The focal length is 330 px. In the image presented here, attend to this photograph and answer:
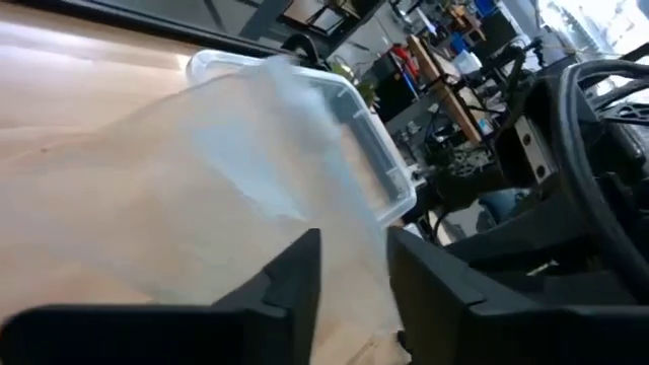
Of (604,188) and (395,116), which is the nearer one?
(604,188)

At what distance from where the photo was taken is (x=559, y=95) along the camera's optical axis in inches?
5.41

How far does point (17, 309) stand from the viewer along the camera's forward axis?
21.9cm

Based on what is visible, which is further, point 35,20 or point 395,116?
point 395,116

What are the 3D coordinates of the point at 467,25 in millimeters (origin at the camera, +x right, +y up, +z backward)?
(1933, 2184, -4455)

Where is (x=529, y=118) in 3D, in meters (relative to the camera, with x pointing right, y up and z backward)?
(0.108, 0.036, -0.173)

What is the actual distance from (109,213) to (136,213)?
2.3 cm

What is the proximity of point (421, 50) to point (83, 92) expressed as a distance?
78.33 inches

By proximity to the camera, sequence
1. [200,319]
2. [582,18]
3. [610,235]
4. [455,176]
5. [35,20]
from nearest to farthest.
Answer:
1. [200,319]
2. [610,235]
3. [35,20]
4. [455,176]
5. [582,18]

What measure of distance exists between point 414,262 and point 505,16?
512.1 centimetres

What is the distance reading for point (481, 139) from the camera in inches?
73.41

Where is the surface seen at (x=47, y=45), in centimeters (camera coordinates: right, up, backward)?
(-27.6, 13.9, -32.1)

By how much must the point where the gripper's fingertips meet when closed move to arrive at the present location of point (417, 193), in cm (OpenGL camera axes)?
(17.7, 0.3, -57.0)

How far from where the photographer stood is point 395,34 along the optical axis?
4.767m

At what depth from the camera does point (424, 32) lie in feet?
15.815

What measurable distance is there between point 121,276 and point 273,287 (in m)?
0.267

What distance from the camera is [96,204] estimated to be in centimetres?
28.4

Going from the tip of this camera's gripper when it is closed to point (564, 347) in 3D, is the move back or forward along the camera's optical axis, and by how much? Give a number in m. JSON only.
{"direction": "back", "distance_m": 0.072}

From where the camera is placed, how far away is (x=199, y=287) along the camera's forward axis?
0.314 metres

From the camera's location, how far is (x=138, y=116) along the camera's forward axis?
35.7cm

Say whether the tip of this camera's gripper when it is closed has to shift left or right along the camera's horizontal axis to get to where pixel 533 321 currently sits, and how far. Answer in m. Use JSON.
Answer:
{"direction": "right", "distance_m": 0.017}

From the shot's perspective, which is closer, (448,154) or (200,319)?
(200,319)

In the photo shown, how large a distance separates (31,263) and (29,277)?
10 mm

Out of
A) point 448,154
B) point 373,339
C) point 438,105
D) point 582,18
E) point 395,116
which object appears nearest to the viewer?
point 373,339

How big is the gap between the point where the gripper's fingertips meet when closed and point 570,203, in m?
0.084

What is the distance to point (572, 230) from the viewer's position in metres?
0.120

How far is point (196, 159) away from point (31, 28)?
0.636 feet
